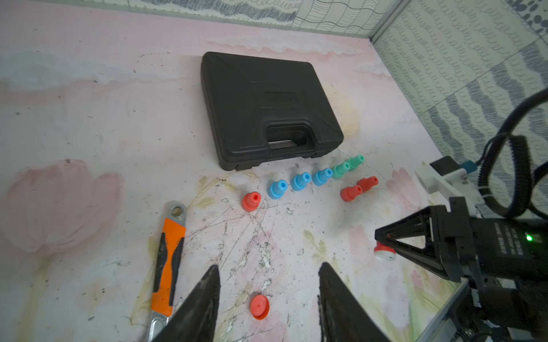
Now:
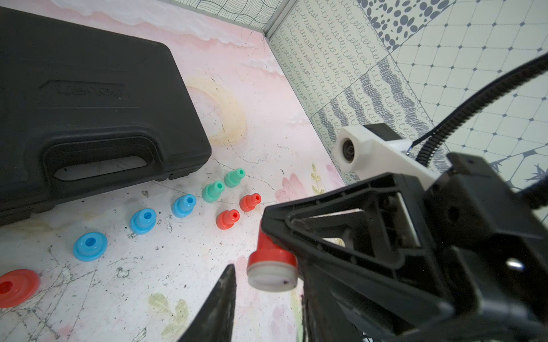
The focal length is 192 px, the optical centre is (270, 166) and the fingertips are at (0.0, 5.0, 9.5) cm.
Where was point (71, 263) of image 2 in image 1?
[267, 198]
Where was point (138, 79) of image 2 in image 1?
[300, 88]
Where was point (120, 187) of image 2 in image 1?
[287, 157]
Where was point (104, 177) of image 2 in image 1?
[283, 149]
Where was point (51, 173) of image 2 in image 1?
[265, 144]
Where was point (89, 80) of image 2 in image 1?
[279, 91]
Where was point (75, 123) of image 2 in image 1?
[277, 116]
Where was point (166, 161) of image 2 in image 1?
[319, 143]
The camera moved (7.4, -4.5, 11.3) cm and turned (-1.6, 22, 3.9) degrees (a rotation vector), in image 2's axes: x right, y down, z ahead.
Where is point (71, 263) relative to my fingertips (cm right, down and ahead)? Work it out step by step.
Match in image 1: (267, 198)
Lens distortion: small
With the camera's turn undone = (267, 198) rotated by (1.6, -22, -3.9) degrees = (191, 198)
Parallax in x = 191 - 71 = 120 px
Pixels from centre = 191 - 270 = -79 px
Depth = (focal length · move right - pixels from centre · move ahead) / parallax = (192 · 7.4 - (-79) · 11.3) / 120 = (1420.8 - (-892.7)) / 120 = 2313.5 / 120 = 19.3 cm
Right of the camera ≈ -20.0 cm
Down from the camera ≈ 9.1 cm
Offset = (right, down, depth) - fingertips = (-20.0, 9.1, 19.3) - (0.0, 5.0, 9.5) = (-20.0, 4.1, 9.8) cm
Is that point where the fingertips would close? no
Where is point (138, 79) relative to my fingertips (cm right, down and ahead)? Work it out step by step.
Match in image 1: (300, 88)
Lens distortion: small
With the camera's turn undone = (300, 88) rotated by (1.6, -22, -3.9) degrees = (219, 81)
Parallax in x = 219 - 138 = 81 px
Pixels from centre = 219 - 270 = -51 px
Depth = (focal length · move right - pixels from centre · move ahead) / parallax = (192 · 7.4 - (-51) · 11.3) / 81 = (1420.8 - (-576.3)) / 81 = 1997.1 / 81 = 24.7 cm
Right of the camera ≈ -17.0 cm
Down from the camera ≈ -10.5 cm
Offset = (right, down, depth) - fingertips = (-17.0, -10.5, 24.7) - (0.0, 5.0, 9.5) = (-17.0, -15.5, 15.2) cm
Is that point where the fingertips would close? no
